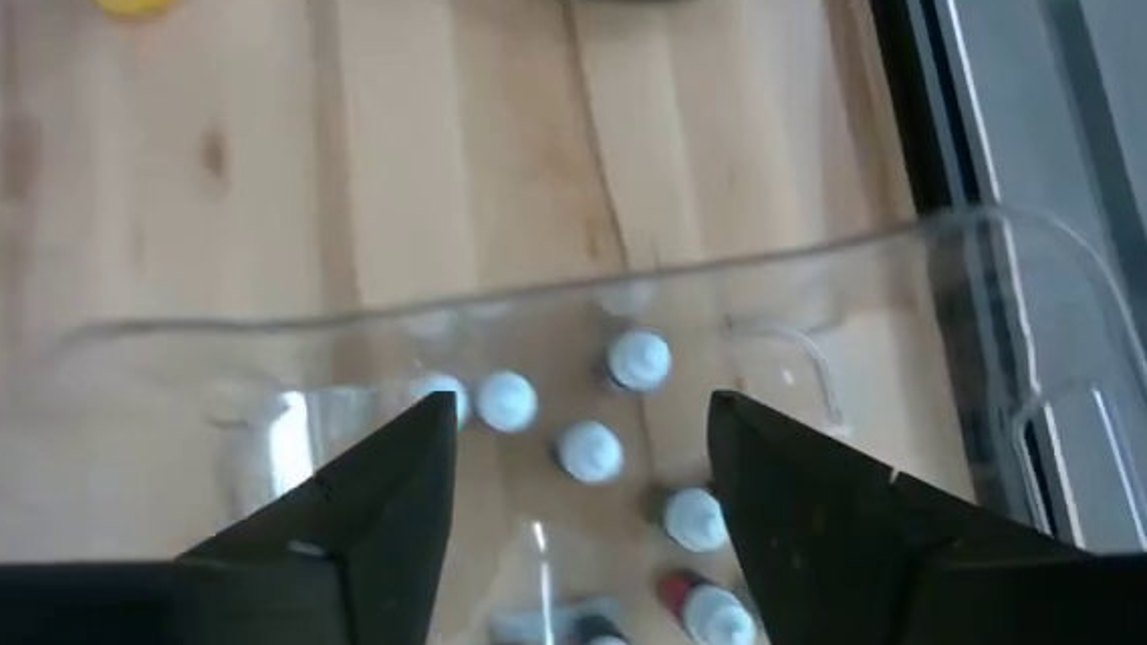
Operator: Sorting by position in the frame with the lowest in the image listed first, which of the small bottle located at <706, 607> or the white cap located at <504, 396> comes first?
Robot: the small bottle
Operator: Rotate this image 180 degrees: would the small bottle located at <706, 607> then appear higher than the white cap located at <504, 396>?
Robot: yes
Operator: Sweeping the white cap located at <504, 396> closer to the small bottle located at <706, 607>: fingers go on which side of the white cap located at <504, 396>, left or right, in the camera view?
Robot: left
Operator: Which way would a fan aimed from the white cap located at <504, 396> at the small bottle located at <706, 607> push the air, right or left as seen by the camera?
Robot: right
